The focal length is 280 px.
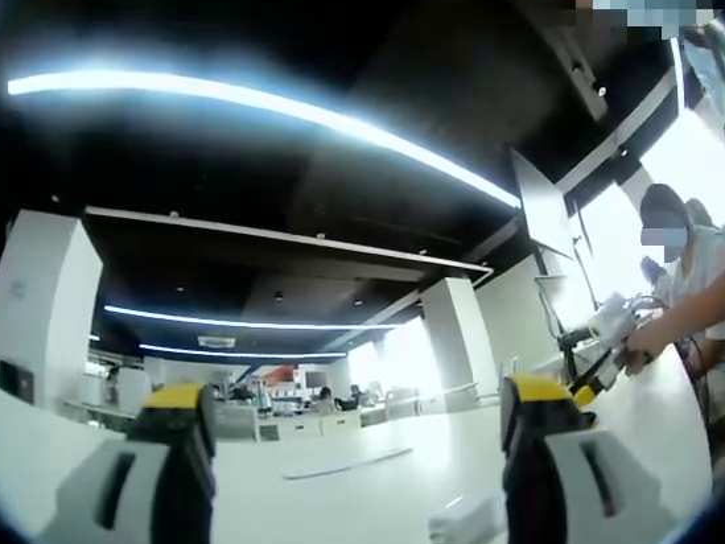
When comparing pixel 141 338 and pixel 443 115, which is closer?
pixel 443 115

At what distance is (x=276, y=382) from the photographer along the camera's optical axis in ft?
19.346

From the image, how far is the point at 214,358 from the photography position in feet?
19.126

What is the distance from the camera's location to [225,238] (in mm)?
3052

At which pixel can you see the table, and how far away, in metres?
(346, 494), 0.308 metres

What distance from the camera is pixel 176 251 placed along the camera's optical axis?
118.37 inches

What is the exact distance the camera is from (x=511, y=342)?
4.816 m

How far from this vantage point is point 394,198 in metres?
3.181

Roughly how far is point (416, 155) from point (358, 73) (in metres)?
0.821

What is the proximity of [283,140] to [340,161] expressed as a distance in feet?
2.005

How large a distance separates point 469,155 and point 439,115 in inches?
26.78

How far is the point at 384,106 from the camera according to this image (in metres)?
2.088

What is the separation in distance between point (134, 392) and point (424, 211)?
3.733 meters

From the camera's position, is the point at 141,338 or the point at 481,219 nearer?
the point at 481,219

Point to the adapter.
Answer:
[464, 523]

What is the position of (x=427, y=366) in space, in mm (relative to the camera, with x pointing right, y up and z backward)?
(1452, -2119, -5880)

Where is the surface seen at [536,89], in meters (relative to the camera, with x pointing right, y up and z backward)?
(1.775, 1.772, -1.912)

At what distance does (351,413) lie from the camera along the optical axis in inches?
96.82
